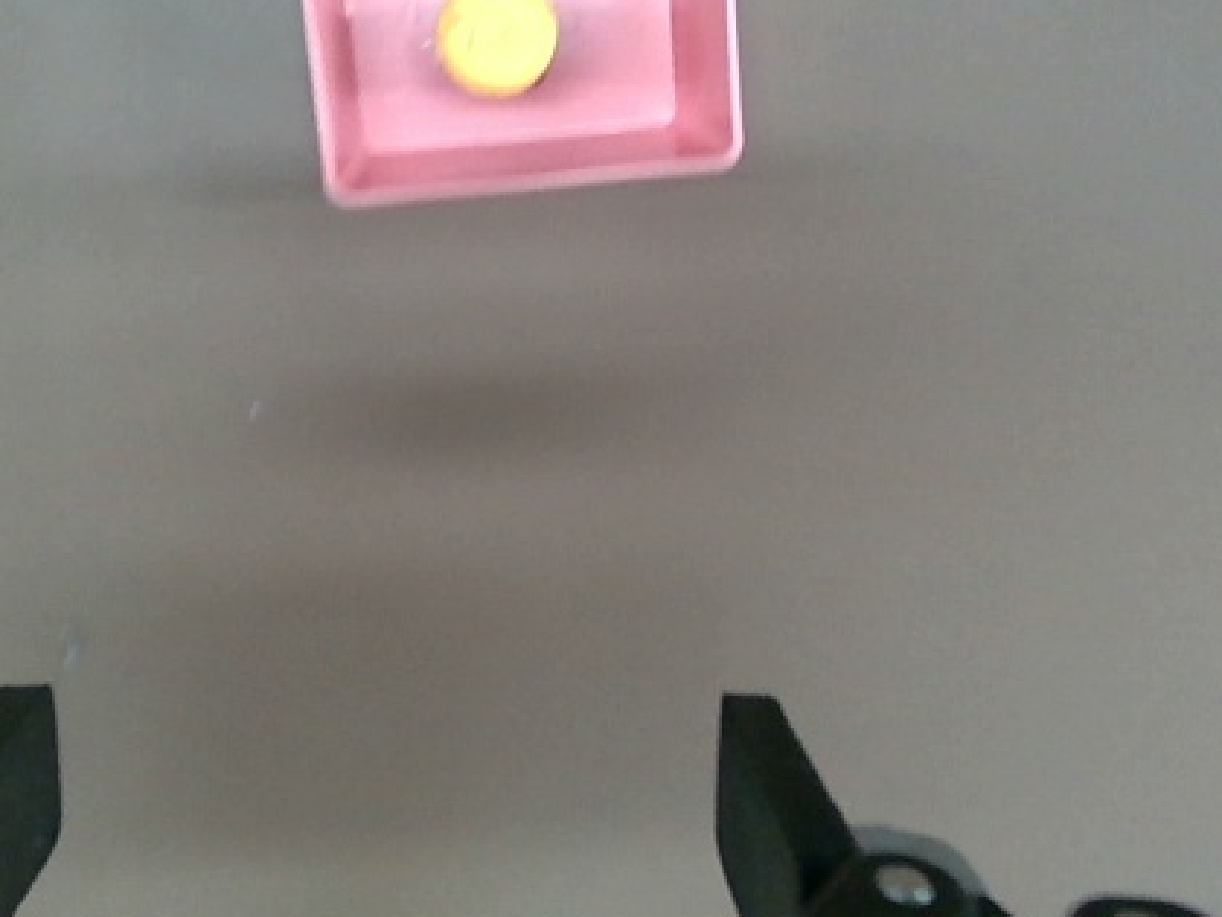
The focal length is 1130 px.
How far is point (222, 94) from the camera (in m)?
0.447
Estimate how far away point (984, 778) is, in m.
0.532
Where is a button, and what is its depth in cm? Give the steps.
Pixel: (490, 36)
Edge pixels: (437, 36), (557, 36)
Apparent span = 557 - 437 = 120 px
True span ≈ 3.9 cm
Distance from the camera = focal length · true span / apparent span = 1130 · 3.9 / 120 = 36.7 cm
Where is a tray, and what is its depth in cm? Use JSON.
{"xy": [682, 18], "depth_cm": 43.3}
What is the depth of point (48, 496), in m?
0.485
